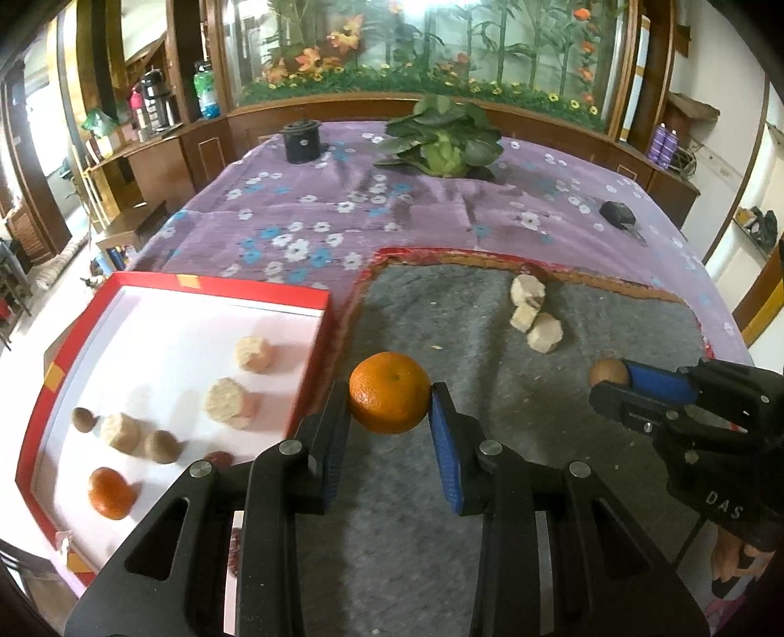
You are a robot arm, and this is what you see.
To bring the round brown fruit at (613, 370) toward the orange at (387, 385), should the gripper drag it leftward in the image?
yes
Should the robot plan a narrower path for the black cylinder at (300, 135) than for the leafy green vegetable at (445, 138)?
yes
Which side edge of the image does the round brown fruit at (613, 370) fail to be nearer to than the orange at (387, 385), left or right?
left
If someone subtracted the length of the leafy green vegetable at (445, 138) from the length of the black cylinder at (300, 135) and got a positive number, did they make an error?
yes
